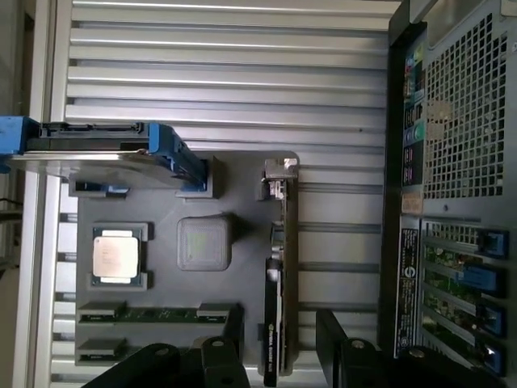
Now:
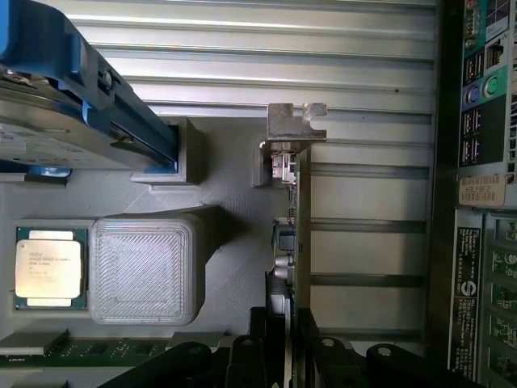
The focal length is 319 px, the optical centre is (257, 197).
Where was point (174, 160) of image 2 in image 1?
[204, 182]
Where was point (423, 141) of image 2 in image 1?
[378, 167]
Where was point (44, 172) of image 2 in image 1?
[109, 189]
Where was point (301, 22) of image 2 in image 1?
[291, 82]
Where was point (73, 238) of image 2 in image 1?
[132, 236]
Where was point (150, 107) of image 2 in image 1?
[184, 143]
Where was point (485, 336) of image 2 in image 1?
[421, 305]
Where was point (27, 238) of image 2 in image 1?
[100, 235]
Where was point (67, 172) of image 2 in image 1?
[126, 189]
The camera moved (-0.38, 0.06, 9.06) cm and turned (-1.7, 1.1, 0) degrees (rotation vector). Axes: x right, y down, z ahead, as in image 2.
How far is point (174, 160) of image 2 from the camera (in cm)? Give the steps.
In image 1: (204, 182)
Lens distortion: small
Corrected for the turn = (204, 182) rotated by (1.7, -1.1, 0) degrees = (198, 172)
Shift in x = 198 - 174 = 24 px
Pixels from centre = 198 - 257 = -59 px
Depth = (focal length × move right - pixels from centre × move ahead) / shift = (319 × (-0.38) - (-59) × 9.06) / 24 = (-121.22 - (-534.54)) / 24 = 413.32 / 24 = 17.2 cm
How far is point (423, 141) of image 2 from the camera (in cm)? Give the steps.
In image 1: (378, 167)
Lens distortion: small
Corrected for the turn = (378, 167) rotated by (1.7, -1.1, 0) degrees = (371, 158)
Shift in x = 371 - 423 = -52 px
Pixels from centre = 371 - 257 = 114 px
Depth = (focal length × move right - pixels from centre × move ahead) / shift = (319 × (-0.38) - 114 × 9.06) / (-52) = (-121.22 - 1032.84) / (-52) = -1154.06 / (-52) = 22.2 cm
